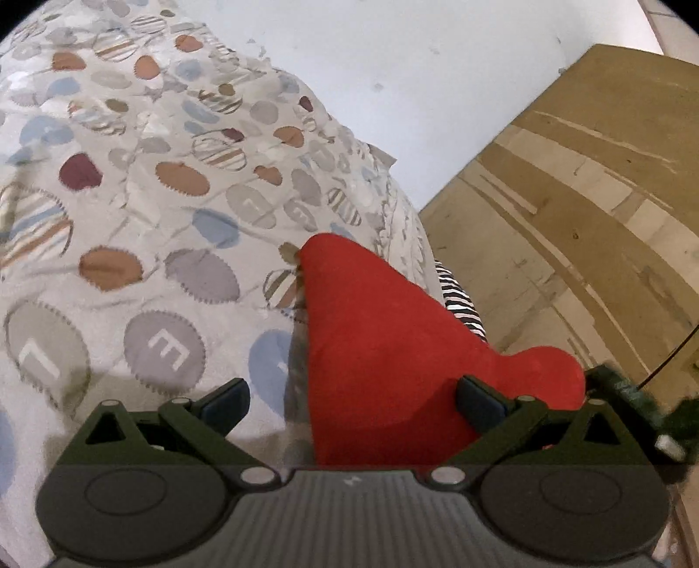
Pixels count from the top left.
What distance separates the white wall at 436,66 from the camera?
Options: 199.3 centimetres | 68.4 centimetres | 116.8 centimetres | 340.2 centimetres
116.8 centimetres

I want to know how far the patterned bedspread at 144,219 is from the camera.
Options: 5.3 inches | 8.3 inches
8.3 inches

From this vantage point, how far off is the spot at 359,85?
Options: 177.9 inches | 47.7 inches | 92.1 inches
47.7 inches

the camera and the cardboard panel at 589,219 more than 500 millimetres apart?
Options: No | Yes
Yes

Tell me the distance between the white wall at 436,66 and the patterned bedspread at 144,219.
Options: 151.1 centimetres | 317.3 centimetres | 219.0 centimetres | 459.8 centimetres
151.1 centimetres

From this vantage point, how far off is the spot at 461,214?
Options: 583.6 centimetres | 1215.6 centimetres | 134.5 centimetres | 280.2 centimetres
134.5 centimetres

